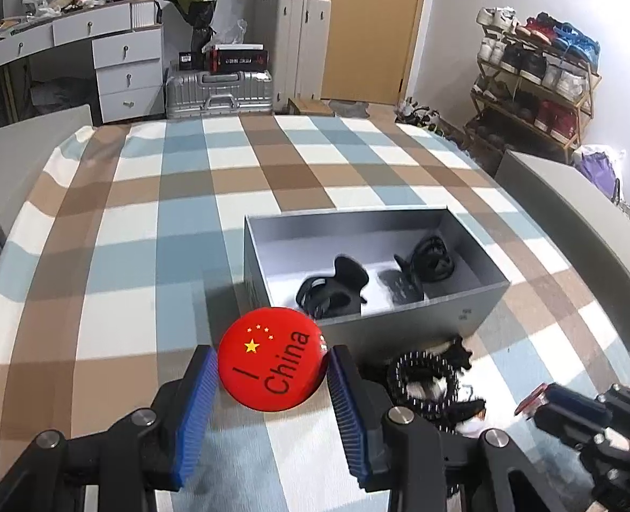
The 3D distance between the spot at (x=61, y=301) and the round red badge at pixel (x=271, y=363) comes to twenty-one centimetres.
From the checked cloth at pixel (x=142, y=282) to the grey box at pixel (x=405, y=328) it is twenty-one centimetres.
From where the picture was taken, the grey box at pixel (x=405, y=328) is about twenty centimetres away.
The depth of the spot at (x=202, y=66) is one hundred twenty-six centimetres.
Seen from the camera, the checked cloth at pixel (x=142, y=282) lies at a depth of twenty-four centimetres.
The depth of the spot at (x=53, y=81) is one hundred twenty-three centimetres.
